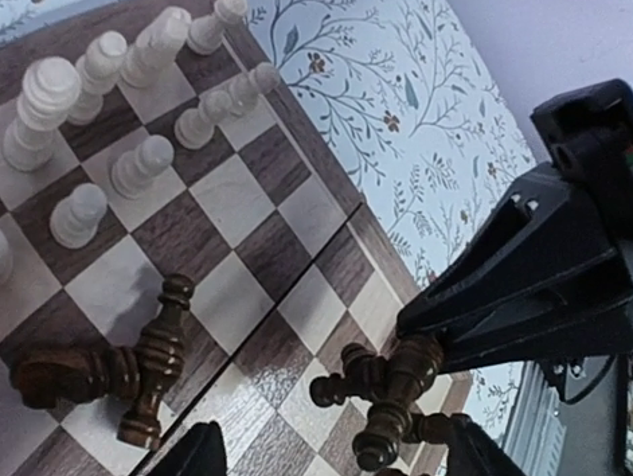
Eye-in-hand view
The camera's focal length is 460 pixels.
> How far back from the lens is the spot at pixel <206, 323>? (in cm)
Approximately 16.3 centimeters.
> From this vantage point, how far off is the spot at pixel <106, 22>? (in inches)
Approximately 6.2 inches.
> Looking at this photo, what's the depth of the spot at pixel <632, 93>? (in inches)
Approximately 4.2 inches.
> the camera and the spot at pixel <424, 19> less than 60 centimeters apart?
Yes.
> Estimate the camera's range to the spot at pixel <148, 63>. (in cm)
Approximately 15.0 centimeters.
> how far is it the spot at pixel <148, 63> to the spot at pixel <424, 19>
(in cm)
Approximately 35.4 centimeters.
